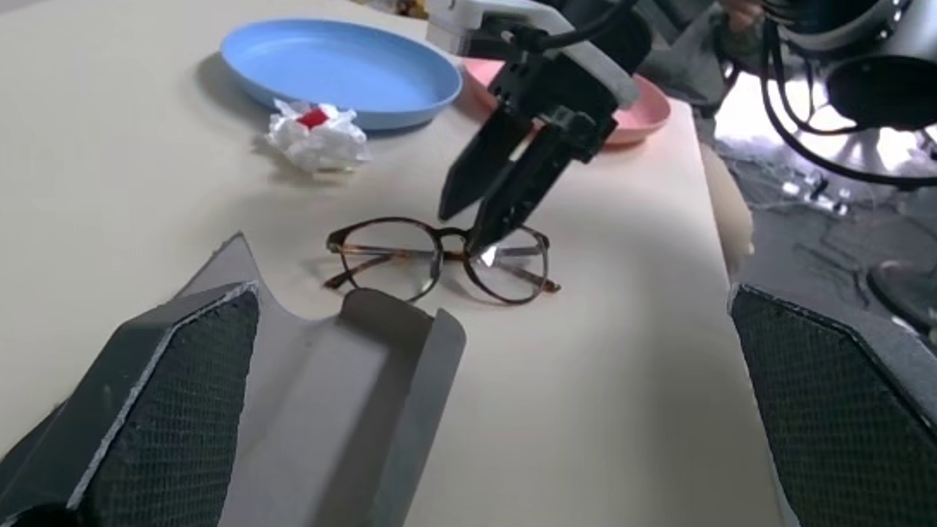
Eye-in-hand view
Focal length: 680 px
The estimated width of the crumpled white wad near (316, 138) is 4.4 centimeters.
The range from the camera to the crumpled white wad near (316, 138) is 41.0 centimeters.
